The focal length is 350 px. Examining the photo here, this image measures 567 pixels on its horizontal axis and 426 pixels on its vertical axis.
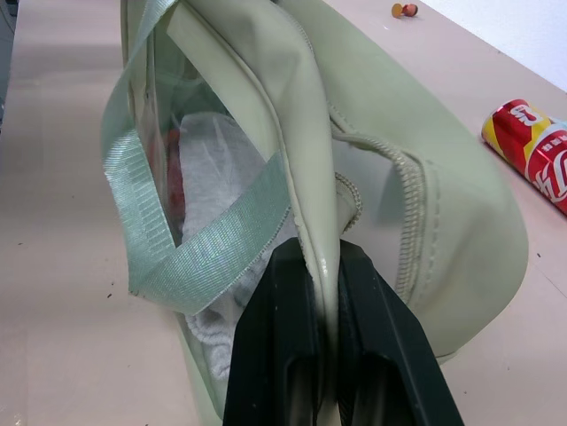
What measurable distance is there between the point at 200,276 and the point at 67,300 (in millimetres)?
138

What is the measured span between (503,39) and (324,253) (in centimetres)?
77.5

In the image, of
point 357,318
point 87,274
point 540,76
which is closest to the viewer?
point 357,318

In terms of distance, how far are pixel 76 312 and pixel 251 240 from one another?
153 millimetres

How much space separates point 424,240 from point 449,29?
0.767 metres

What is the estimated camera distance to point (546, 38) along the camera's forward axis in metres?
0.586

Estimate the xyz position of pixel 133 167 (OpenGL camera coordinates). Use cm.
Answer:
(-6.6, 2.0, -15.7)

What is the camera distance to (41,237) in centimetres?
23.1

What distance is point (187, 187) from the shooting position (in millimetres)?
194

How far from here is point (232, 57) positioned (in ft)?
0.384

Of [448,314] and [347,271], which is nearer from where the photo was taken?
[347,271]

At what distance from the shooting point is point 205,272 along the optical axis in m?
0.116

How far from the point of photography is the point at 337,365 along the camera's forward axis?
6.6cm

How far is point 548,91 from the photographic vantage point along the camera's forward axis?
55.7 cm

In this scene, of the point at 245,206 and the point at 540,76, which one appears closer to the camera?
the point at 245,206

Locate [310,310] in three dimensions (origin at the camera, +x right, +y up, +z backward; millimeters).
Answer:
(5, -18, -63)

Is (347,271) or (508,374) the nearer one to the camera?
(347,271)

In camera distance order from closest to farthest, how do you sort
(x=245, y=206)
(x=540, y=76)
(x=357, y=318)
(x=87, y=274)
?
(x=357, y=318) < (x=245, y=206) < (x=87, y=274) < (x=540, y=76)

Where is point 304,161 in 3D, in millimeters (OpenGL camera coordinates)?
(6, 12, -84)

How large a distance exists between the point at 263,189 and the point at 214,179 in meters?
0.094

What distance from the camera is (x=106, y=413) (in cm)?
17.5

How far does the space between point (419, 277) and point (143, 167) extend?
123 mm

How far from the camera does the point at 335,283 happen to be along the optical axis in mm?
70
